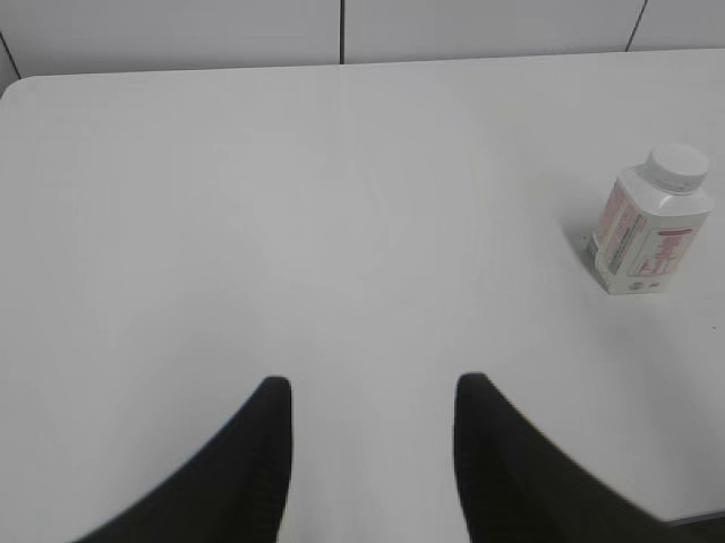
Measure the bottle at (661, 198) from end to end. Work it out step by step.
Physical size ≈ 11.5 cm
Endpoints: (607, 289), (692, 147)
Apparent size = sqrt((692 - 607)^2 + (289 - 147)^2) = 165 px
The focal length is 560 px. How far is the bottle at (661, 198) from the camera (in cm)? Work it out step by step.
Depth = focal length * physical size / apparent size = 560 * 11.5 / 165 = 39.0 cm
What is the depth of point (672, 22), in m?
0.696
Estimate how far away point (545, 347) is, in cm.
38.7
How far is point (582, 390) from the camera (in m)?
0.364
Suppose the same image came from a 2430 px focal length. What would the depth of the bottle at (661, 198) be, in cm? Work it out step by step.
Depth = focal length * physical size / apparent size = 2430 * 11.5 / 165 = 169.4 cm
